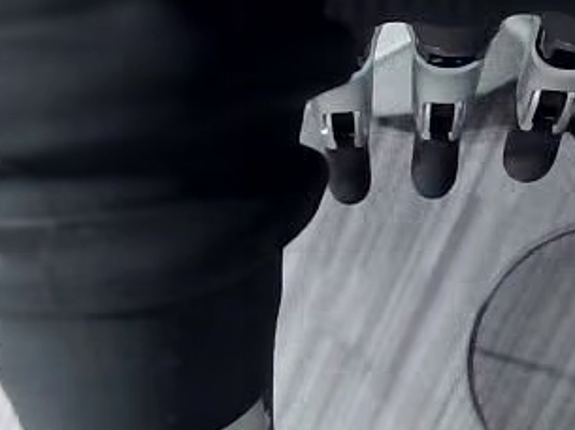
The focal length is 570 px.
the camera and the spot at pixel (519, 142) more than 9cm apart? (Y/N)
Y
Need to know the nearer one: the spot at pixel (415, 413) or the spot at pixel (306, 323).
It looks like the spot at pixel (415, 413) is nearer.
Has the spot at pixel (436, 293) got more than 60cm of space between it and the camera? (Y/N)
Y
